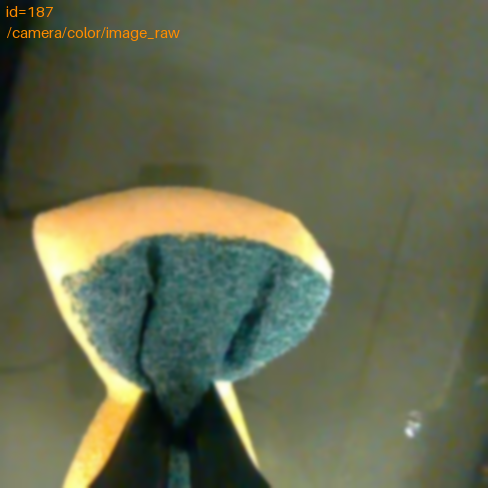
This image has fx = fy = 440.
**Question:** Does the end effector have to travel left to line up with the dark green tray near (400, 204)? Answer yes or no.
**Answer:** no

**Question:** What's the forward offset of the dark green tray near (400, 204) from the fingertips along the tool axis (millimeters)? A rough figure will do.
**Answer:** Approximately 56 mm.

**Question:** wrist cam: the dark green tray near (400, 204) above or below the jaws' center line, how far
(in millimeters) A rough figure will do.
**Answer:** Go 24 mm up.

